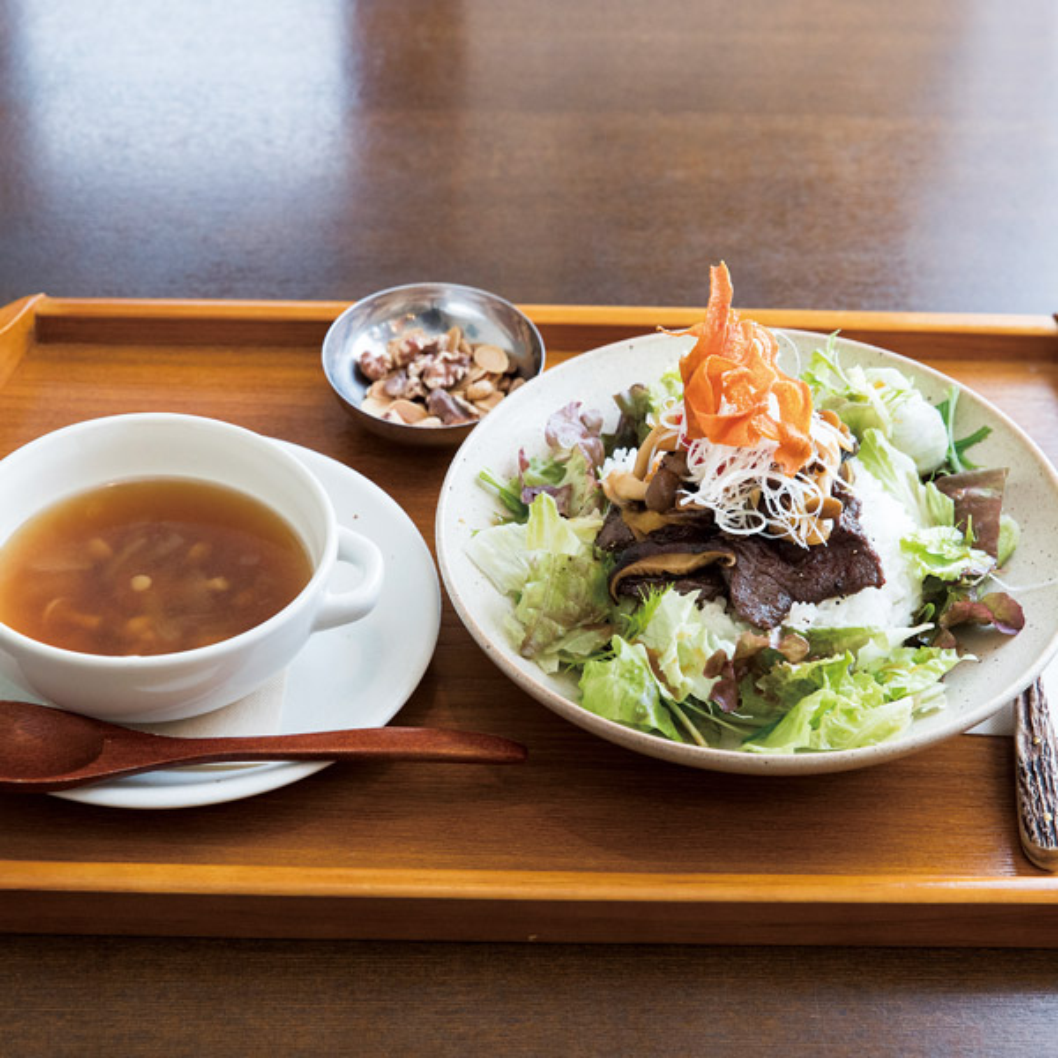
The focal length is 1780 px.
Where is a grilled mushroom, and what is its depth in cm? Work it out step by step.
Pixel: (667, 559)
Edges: (614, 568), (732, 551)
Apparent size = sqrt((732 - 614)^2 + (568 - 551)^2) = 119 px
Physical size: about 4.2 cm
Distance from the camera = focal length * physical size / apparent size = 1780 * 4.2 / 119 = 62.8 cm
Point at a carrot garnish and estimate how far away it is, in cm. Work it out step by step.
Pixel: (743, 383)
Edges: (709, 270), (790, 475)
Apparent size = sqrt((790 - 709)^2 + (475 - 270)^2) = 220 px
Physical size: about 7.7 cm
Distance from the camera = focal length * physical size / apparent size = 1780 * 7.7 / 220 = 62.3 cm
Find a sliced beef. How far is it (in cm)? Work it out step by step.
Pixel: (801, 570)
Edges: (729, 593), (873, 549)
Apparent size = sqrt((873 - 729)^2 + (593 - 549)^2) = 151 px
Physical size: about 5.3 cm
Distance from the camera = focal length * physical size / apparent size = 1780 * 5.3 / 151 = 62.5 cm
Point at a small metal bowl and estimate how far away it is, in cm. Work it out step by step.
Pixel: (434, 321)
Edges: (323, 369), (529, 320)
Apparent size = sqrt((529 - 323)^2 + (369 - 320)^2) = 212 px
Physical size: about 9.4 cm
Distance from the camera = focal length * physical size / apparent size = 1780 * 9.4 / 212 = 78.9 cm
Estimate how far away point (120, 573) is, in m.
0.60
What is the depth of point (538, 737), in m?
0.62
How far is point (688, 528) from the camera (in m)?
0.64
